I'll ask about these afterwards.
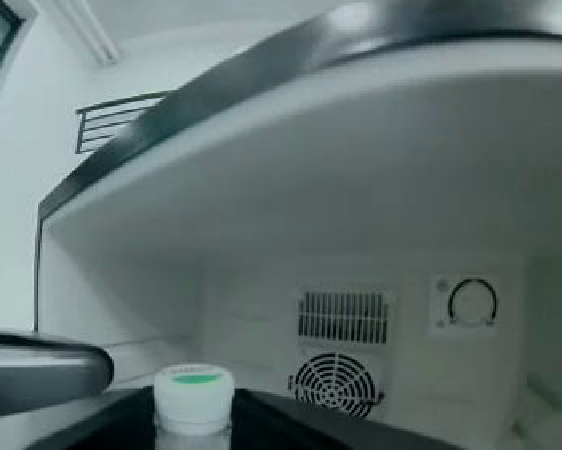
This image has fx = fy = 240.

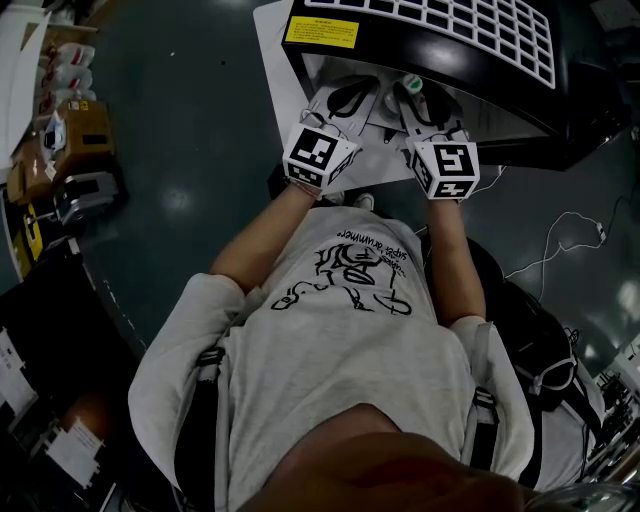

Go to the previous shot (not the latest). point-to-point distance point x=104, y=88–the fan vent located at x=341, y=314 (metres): 4.50
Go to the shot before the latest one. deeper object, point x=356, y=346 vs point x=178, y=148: point x=356, y=346
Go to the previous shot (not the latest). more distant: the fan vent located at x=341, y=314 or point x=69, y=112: point x=69, y=112
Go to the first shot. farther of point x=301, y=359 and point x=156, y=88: point x=156, y=88
